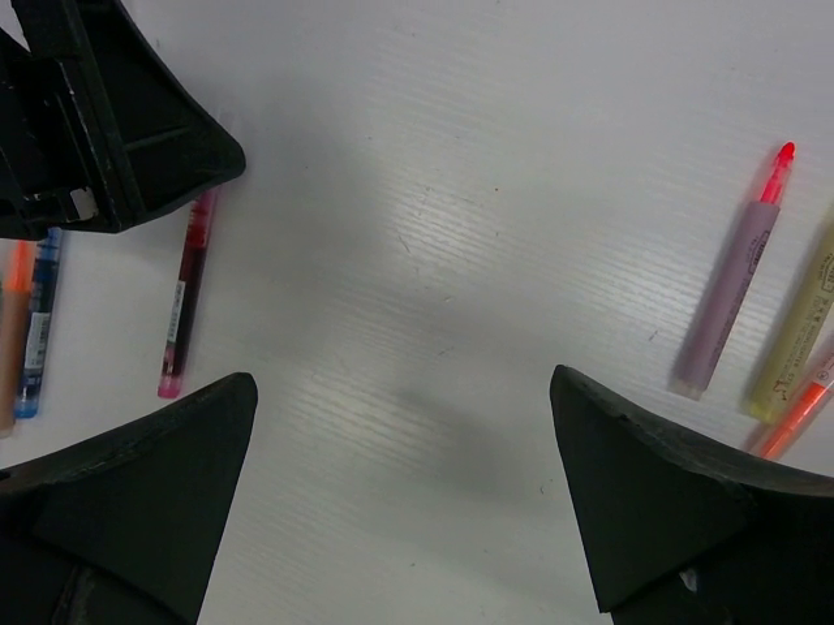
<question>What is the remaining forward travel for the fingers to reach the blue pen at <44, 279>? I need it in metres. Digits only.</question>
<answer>0.102</answer>
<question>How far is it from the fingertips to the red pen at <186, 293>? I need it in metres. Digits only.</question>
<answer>0.150</answer>
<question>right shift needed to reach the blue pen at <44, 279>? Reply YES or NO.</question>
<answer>NO</answer>
